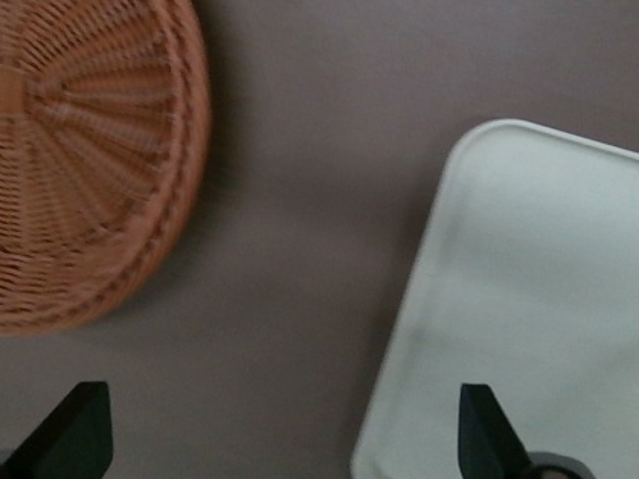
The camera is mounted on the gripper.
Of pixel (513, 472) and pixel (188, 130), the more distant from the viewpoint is pixel (188, 130).
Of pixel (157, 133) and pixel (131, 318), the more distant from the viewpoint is pixel (131, 318).
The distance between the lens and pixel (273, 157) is 36.4 cm.
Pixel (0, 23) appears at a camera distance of 36.7 cm.
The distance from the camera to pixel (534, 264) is 34.6 cm.
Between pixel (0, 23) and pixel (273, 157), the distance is 19.3 cm.
